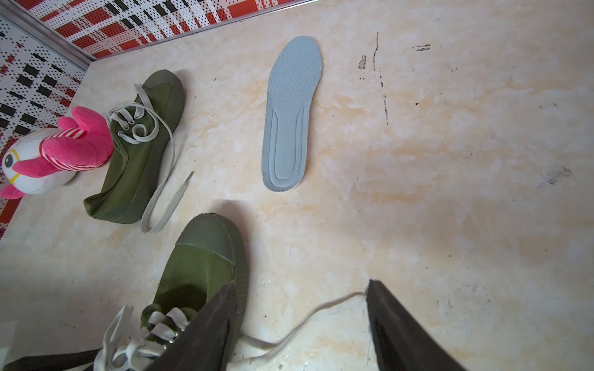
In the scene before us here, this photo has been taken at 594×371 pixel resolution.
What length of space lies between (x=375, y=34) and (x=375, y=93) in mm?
104

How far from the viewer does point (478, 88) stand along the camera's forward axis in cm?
24.2

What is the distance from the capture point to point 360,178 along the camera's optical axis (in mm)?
250

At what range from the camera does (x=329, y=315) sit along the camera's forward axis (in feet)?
0.70

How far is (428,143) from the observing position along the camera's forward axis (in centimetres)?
23.8

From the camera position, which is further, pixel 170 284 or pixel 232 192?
pixel 232 192

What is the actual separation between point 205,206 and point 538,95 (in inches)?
16.44

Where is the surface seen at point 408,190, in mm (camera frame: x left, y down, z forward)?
(-121, 8, 228)

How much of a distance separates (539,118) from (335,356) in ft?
1.00

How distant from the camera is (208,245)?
9.38 inches

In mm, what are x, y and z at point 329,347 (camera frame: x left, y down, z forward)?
(-31, 151, 204)

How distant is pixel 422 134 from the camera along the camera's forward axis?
0.24 meters

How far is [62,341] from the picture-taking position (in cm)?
30.8

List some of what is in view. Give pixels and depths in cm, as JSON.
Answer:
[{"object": "loose grey-blue insole", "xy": [289, 112], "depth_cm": 30.9}]

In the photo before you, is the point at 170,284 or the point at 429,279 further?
the point at 170,284

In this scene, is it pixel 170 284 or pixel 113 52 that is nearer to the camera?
pixel 170 284

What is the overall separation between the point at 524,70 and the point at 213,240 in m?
0.40

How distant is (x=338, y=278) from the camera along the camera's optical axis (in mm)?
222
